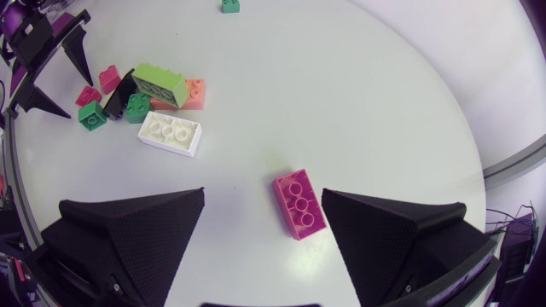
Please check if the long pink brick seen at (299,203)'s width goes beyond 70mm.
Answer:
no
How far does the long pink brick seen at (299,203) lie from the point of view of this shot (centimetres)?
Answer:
approx. 17.9cm
